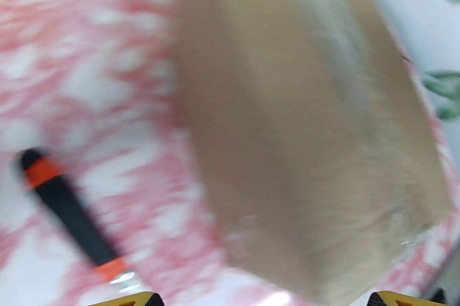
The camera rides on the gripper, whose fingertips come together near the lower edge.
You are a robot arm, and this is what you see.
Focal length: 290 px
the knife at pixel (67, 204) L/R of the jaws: left
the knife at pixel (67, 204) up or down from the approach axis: down
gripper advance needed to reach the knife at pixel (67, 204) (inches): 4.2
